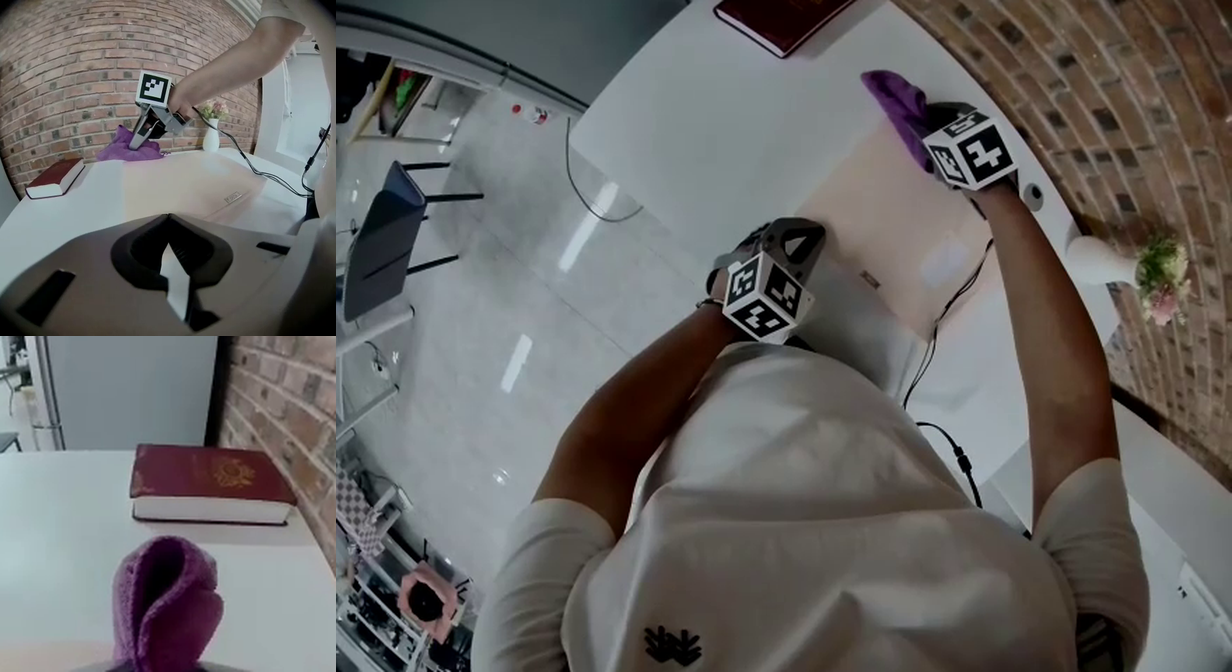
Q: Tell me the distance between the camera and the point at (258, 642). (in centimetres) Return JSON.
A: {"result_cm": 20.6}
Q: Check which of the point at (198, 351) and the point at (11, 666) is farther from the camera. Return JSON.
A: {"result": "point at (198, 351)"}
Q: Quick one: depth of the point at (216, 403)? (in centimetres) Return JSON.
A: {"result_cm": 91.2}
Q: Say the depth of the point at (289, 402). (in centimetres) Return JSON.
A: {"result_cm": 42.5}
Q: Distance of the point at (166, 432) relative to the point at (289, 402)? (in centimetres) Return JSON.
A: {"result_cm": 47.8}
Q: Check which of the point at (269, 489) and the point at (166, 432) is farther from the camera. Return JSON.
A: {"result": "point at (166, 432)"}
